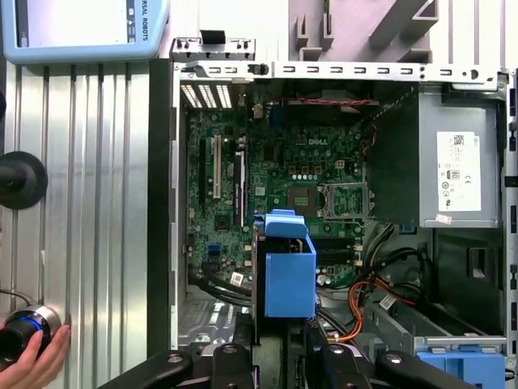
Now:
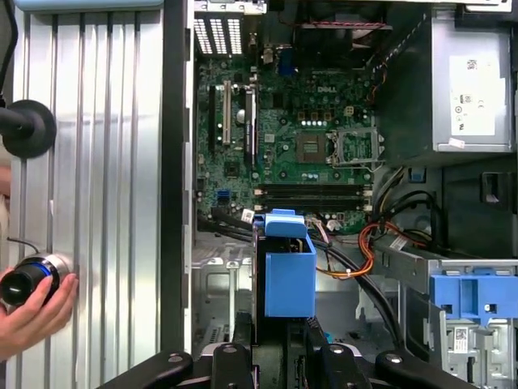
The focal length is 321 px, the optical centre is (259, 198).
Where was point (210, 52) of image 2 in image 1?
[200, 106]
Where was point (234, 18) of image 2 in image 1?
[222, 84]
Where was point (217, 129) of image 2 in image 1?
[207, 183]
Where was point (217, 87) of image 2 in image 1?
[207, 140]
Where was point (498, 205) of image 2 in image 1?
[484, 280]
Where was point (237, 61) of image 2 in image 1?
[228, 113]
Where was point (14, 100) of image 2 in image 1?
[6, 151]
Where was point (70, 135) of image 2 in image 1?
[61, 186]
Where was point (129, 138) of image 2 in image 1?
[119, 189]
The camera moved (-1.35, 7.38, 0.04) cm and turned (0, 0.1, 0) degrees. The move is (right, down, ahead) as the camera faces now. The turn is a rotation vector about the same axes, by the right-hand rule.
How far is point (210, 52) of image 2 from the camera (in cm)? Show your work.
Same point in image 1: (200, 106)
Lens distortion: small
Corrected for the turn = (200, 106) rotated by (0, -0.1, 0) degrees = (199, 106)
Parallax in y = 106 − 52 = 54 px
Pixels from centre = 106 − 198 = -92 px
Depth = (focal length × move down − pixels from centre × move ahead) ÷ parallax = (321 × 7.38 − (-92) × 0.04) ÷ 54 = (2368.98 − (-3.68)) ÷ 54 = 2372.66 ÷ 54 = 43.9 cm
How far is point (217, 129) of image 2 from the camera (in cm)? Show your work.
Same point in image 1: (207, 183)
Lens distortion: small
Corrected for the turn = (207, 183) rotated by (0, -0.1, 0) degrees = (206, 183)
Parallax in y = 183 − 129 = 54 px
Pixels from centre = 183 − 198 = -15 px
Depth = (focal length × move down − pixels from centre × move ahead) ÷ parallax = (321 × 7.38 − (-15) × 0.04) ÷ 54 = (2368.98 − (-0.6)) ÷ 54 = 2369.58 ÷ 54 = 43.9 cm
